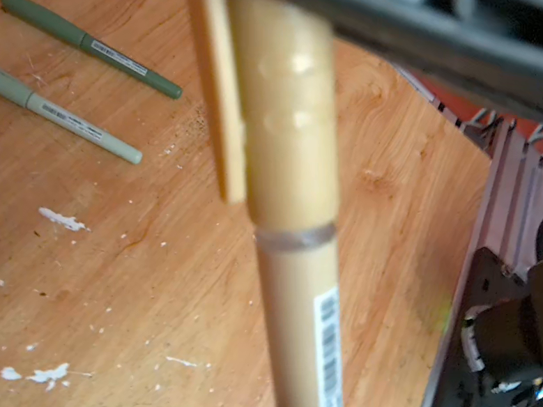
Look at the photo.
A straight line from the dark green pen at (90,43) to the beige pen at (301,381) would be 35.8 centimeters long.
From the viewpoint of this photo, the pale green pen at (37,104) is 33.0 centimeters away.
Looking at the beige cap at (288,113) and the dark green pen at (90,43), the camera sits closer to the beige cap.
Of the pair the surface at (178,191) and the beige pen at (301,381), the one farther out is the surface at (178,191).
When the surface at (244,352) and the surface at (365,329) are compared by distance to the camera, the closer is the surface at (244,352).
